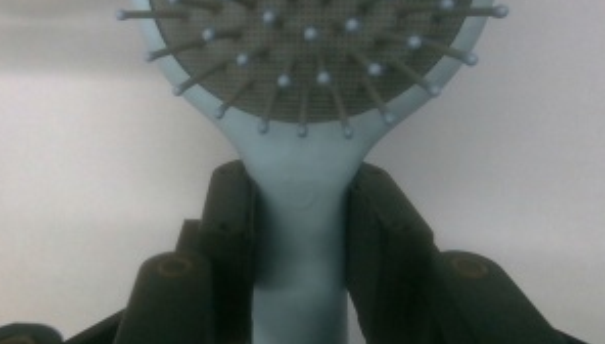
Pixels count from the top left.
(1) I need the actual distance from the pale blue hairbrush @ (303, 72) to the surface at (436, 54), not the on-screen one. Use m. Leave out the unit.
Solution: 0.021
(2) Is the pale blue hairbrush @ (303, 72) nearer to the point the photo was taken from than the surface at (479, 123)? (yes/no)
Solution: yes
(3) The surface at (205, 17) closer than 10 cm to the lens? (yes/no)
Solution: yes
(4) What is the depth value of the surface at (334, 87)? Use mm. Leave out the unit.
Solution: 72
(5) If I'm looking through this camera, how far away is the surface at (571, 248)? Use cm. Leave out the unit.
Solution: 16.8
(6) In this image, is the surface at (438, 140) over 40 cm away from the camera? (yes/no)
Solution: no
